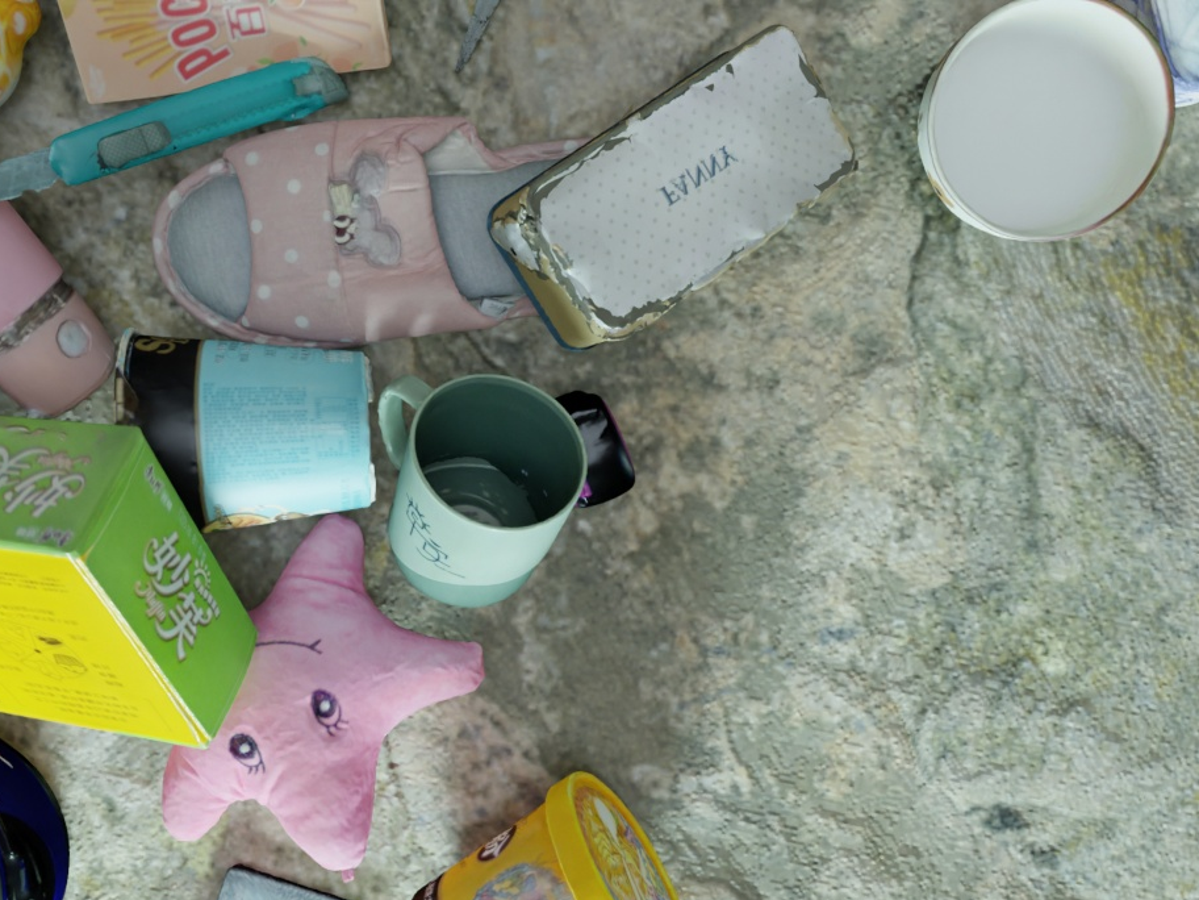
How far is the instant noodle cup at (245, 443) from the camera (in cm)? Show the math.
Edge pixels: (115, 411), (369, 411)
Actual size ~ 12.7 cm
Size in the image = 369 - 115 = 254 px
Focal length ~ 1210 px
Distance from the camera = focal length * actual size / size in the image = 1210 * 12.7 / 254 = 60.5 cm
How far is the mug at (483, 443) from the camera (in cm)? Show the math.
Edge pixels: (482, 374), (482, 606)
Actual size ~ 11.4 cm
Size in the image = 606 - 374 = 232 px
Distance from the camera = focal length * actual size / size in the image = 1210 * 11.4 / 232 = 59.5 cm
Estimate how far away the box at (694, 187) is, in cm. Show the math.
Edge pixels: (525, 292), (825, 93)
Actual size ~ 17.2 cm
Size in the image = sqrt((825 - 525)**2 + (292 - 93)**2) = 360 px
Distance from the camera = focal length * actual size / size in the image = 1210 * 17.2 / 360 = 57.8 cm
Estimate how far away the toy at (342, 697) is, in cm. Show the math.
Edge pixels: (361, 532), (166, 830)
Actual size ~ 18.7 cm
Size in the image = sqrt((361 - 166)**2 + (830 - 532)**2) = 356 px
Distance from the camera = focal length * actual size / size in the image = 1210 * 18.7 / 356 = 63.6 cm
